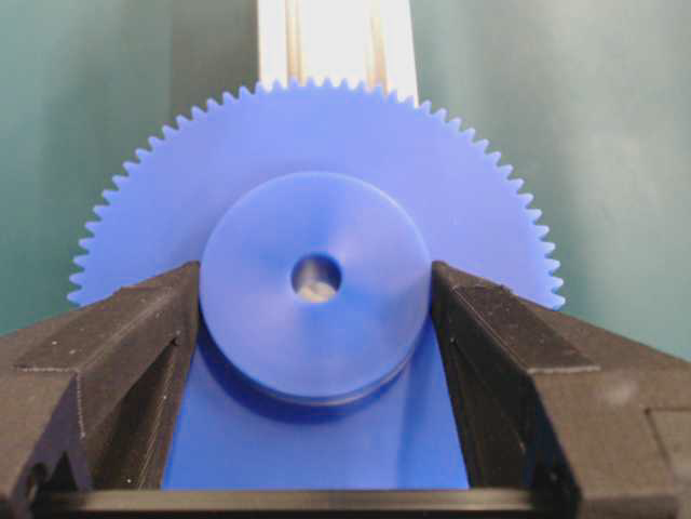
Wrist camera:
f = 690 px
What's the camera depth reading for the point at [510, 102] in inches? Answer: 7.9 in
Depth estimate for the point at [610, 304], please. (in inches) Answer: 7.2 in
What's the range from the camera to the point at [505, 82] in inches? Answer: 8.0 in
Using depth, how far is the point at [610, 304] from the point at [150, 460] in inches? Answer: 4.9 in
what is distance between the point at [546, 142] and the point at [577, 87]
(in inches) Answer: 0.8 in
